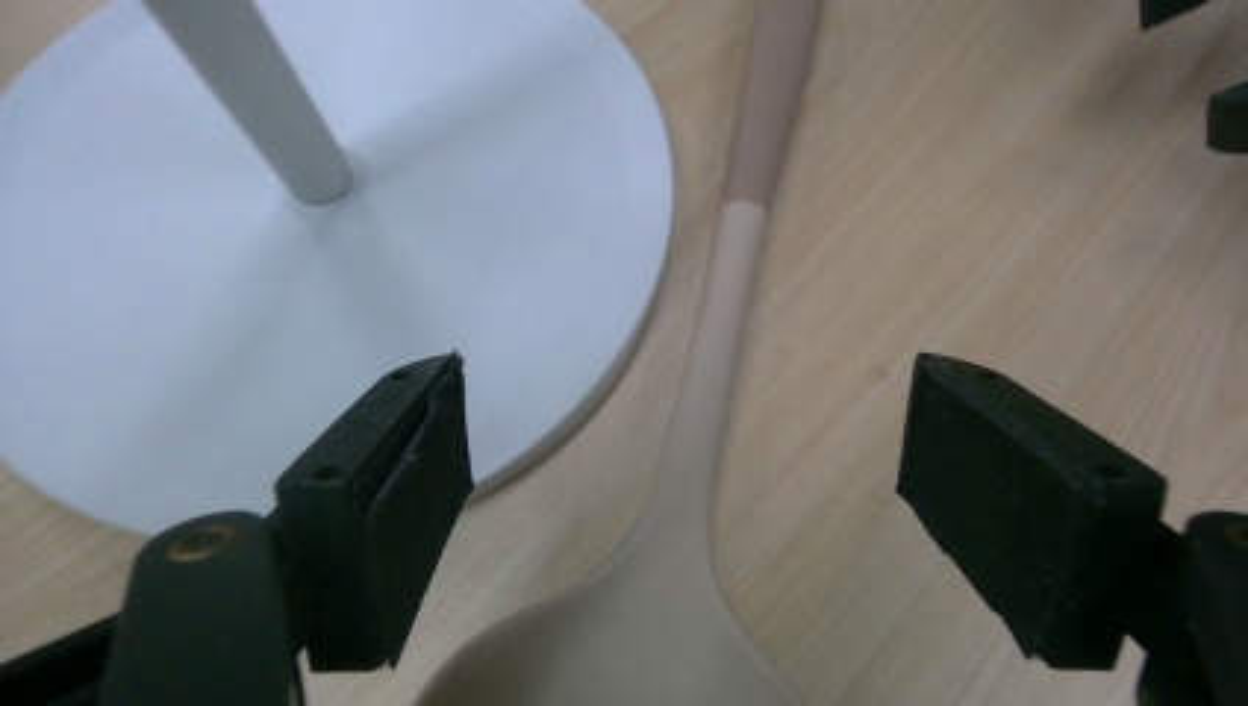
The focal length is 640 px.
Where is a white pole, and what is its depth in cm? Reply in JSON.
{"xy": [222, 36], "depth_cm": 13.2}
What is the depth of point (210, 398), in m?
0.165
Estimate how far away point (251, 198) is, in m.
0.185
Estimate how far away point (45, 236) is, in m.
0.179
